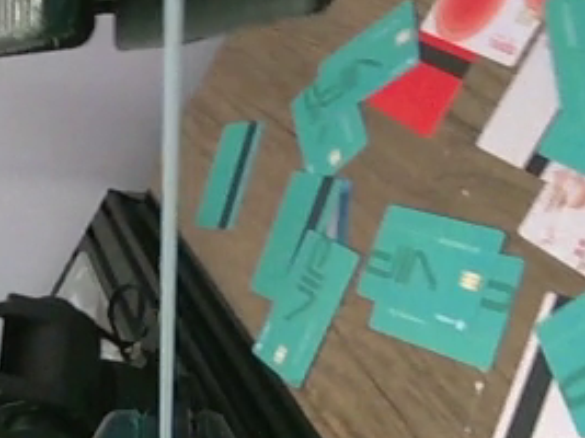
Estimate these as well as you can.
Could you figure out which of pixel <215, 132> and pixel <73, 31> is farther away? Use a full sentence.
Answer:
Of pixel <215, 132> and pixel <73, 31>, the one with the larger depth is pixel <215, 132>.
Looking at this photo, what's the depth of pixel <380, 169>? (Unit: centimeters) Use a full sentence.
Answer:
The camera sees pixel <380, 169> at a depth of 51.8 centimeters.
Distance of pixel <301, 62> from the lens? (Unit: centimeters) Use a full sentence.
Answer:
Pixel <301, 62> has a depth from the camera of 62.7 centimeters.
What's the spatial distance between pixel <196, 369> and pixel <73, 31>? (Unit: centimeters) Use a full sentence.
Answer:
From pixel <196, 369> to pixel <73, 31> it is 49.2 centimeters.
